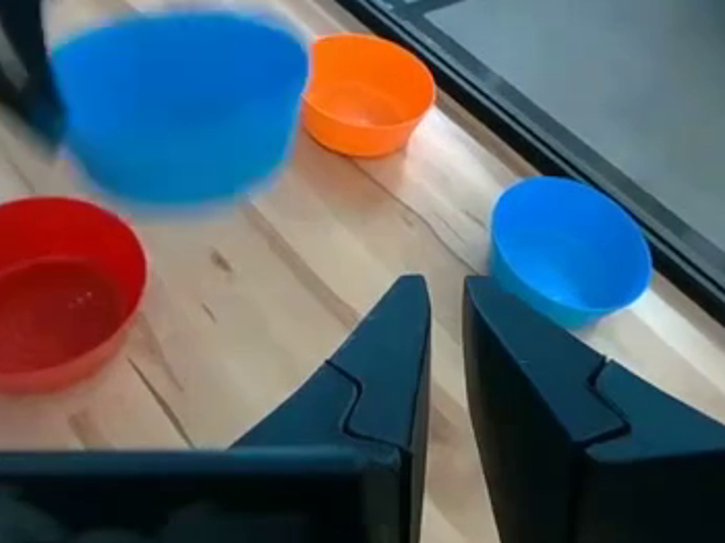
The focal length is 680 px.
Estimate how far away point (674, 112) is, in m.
2.250
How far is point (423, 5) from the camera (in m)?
2.344
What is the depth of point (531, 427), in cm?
7.5
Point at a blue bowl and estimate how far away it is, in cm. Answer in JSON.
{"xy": [572, 262], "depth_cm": 51.9}
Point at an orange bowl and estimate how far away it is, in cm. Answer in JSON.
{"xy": [369, 96], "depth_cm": 60.0}
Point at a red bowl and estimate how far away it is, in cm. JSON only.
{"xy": [30, 280], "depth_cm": 41.8}
